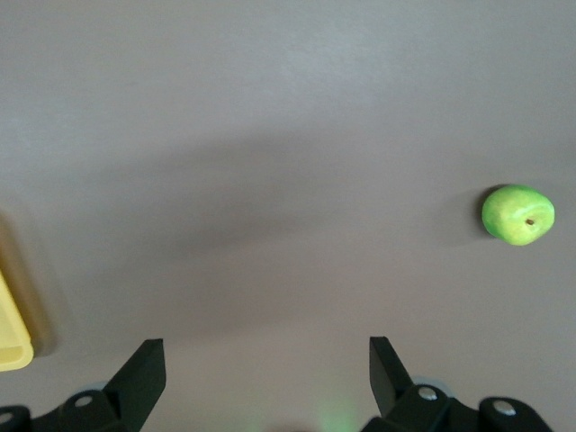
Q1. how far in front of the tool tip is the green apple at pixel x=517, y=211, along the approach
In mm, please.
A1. approximately 289 millimeters

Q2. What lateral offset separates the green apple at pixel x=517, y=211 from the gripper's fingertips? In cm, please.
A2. right by 30.9 centimeters

